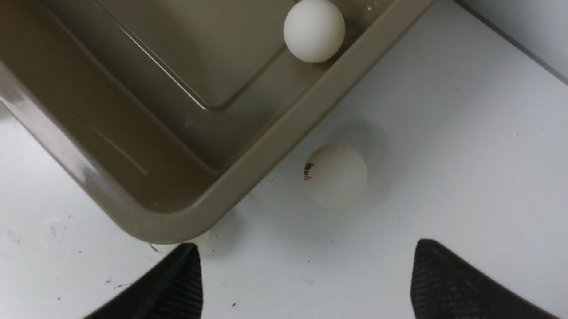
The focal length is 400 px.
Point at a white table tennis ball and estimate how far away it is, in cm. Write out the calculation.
Location: (314, 23)
Edge pixels: (283, 31), (345, 31)
Span in pixels = 345 − 283 = 62 px
Physical span ≈ 3.8 cm
Depth = focal length × physical span ÷ span in pixels = 400 × 3.8 ÷ 62 = 24.5 cm
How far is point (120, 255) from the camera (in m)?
0.28
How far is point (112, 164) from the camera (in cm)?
19.5
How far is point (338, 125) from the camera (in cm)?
27.8
